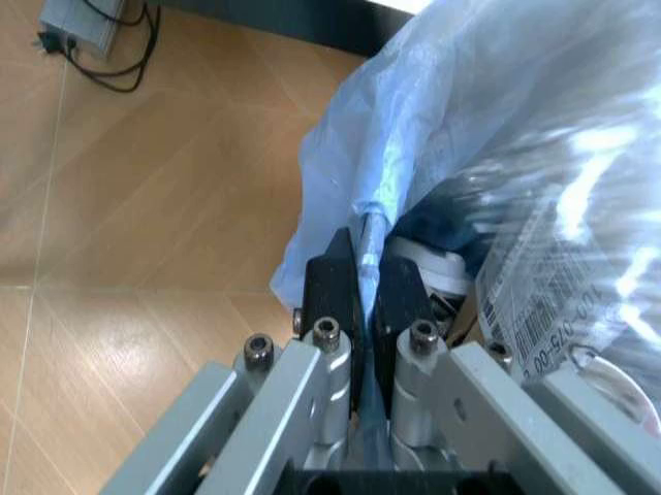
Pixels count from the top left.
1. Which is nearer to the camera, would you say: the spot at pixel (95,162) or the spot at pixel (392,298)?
spot at pixel (392,298)
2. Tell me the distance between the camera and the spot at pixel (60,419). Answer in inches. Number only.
26.9
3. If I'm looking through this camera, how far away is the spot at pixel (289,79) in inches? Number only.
38.0
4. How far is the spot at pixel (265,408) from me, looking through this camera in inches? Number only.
2.7
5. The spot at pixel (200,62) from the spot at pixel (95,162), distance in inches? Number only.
12.9
